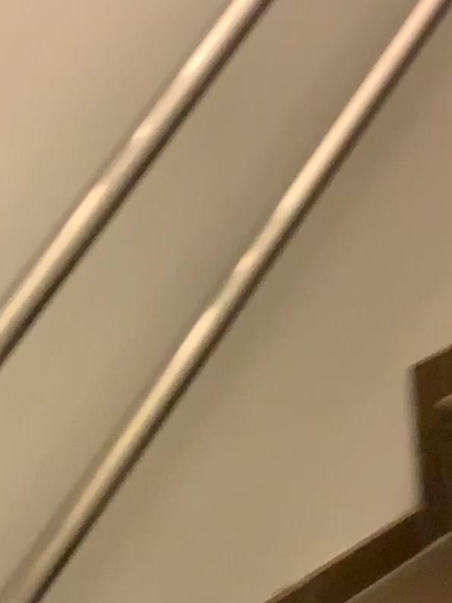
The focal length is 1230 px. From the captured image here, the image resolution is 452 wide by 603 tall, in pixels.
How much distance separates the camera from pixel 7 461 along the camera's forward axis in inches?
42.9

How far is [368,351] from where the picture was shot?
1449 mm

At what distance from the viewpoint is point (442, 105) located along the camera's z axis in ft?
4.85

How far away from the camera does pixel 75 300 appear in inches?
44.6

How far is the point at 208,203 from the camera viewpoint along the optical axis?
1.21 m

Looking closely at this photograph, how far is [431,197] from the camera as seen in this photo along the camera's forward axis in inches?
58.5

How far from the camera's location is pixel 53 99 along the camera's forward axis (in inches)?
42.1

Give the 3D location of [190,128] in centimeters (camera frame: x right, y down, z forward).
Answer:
(-3, -17, 119)

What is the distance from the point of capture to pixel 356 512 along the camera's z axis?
1480 millimetres

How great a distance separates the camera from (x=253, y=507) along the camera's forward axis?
1351mm
